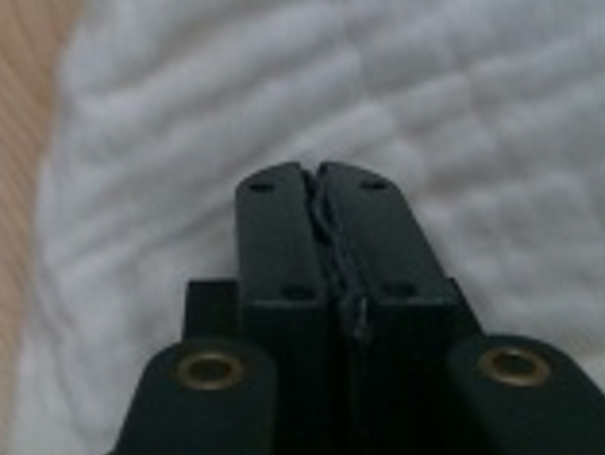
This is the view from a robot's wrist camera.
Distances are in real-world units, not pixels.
Straight-line distance, the spot at pixel (x=491, y=429) to the spot at pixel (x=344, y=287): 22 millimeters.
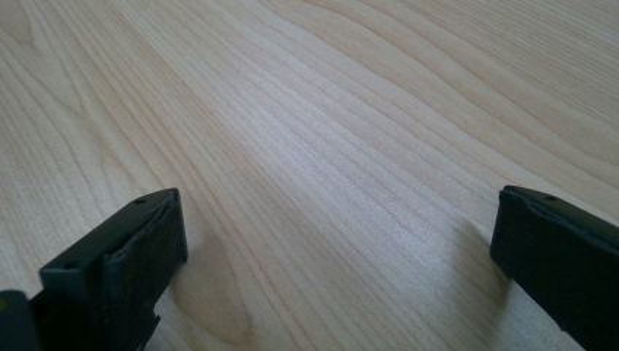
Straight-line distance, the spot at pixel (x=300, y=125) to the spot at pixel (x=580, y=72): 118 millimeters.
